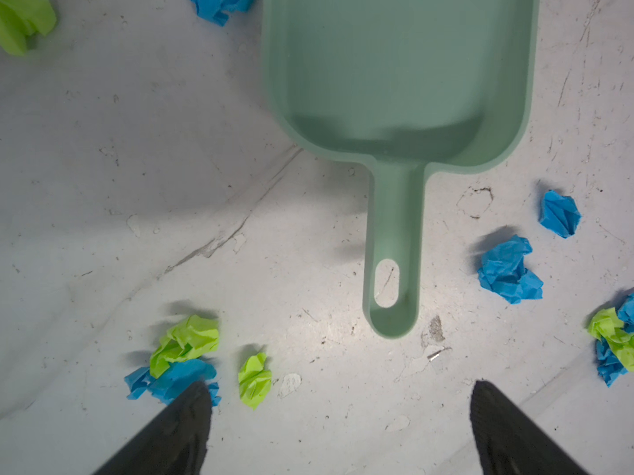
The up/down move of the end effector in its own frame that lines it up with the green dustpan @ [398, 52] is 10 cm up.
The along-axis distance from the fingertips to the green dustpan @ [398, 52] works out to 13 cm.
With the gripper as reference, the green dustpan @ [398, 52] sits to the right.
